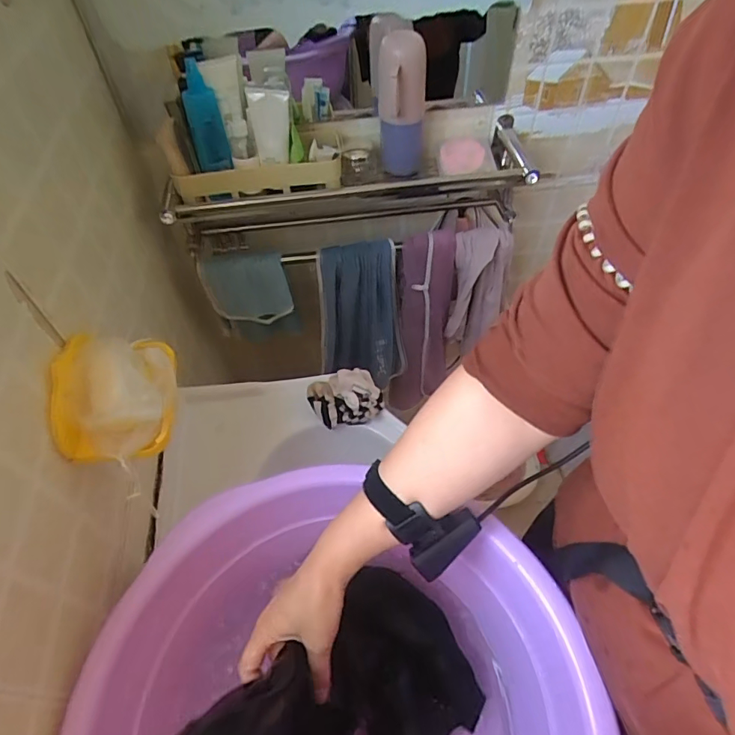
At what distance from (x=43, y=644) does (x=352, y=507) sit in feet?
0.90

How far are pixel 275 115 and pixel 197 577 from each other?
2.011ft

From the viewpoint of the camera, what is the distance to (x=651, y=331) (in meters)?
0.26

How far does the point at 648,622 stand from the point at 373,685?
26.4cm

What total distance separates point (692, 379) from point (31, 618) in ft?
1.62

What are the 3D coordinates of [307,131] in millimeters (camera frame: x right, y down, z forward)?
(-94, -369, 758)

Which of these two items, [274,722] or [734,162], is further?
[274,722]

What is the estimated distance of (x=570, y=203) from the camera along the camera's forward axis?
3.079 feet

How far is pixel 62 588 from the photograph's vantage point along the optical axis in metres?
0.43

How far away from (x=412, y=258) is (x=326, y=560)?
0.57 meters

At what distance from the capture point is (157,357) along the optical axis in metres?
0.52

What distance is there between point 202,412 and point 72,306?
0.28 m

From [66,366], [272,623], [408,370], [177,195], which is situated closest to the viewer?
[272,623]

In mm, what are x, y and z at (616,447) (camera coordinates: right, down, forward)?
(154, 49, 300)

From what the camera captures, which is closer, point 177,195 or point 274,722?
point 274,722

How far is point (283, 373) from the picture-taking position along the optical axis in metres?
1.08

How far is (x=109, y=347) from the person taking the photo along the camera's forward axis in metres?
0.51

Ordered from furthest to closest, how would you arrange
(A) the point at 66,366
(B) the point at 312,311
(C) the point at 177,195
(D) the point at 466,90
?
1. (D) the point at 466,90
2. (B) the point at 312,311
3. (C) the point at 177,195
4. (A) the point at 66,366

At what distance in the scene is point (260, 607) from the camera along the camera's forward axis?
56.4 centimetres

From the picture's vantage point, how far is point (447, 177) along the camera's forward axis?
0.73 m

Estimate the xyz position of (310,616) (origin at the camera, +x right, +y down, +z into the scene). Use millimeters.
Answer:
(-49, 217, 422)

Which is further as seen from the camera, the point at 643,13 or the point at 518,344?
the point at 643,13

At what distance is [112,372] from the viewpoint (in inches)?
19.32
